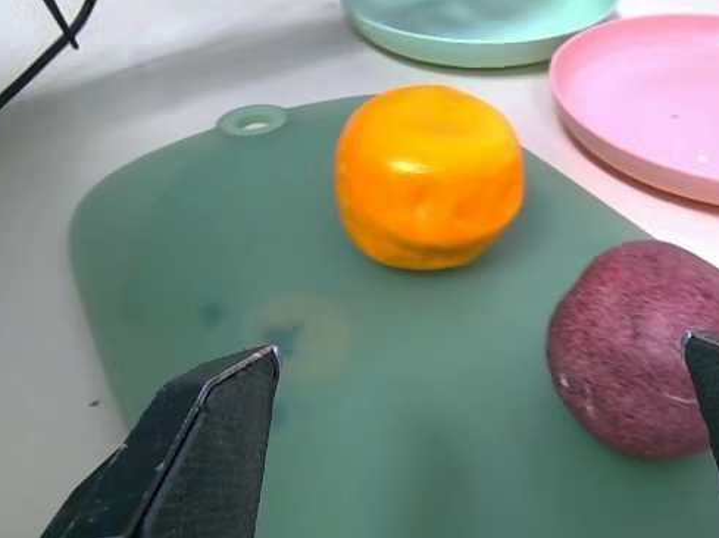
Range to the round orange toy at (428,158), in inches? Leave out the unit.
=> 7.7
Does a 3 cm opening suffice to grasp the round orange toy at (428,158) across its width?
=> no
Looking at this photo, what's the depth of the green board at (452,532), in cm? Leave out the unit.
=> 16.4
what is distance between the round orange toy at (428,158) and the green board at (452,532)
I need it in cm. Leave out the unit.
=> 12.0
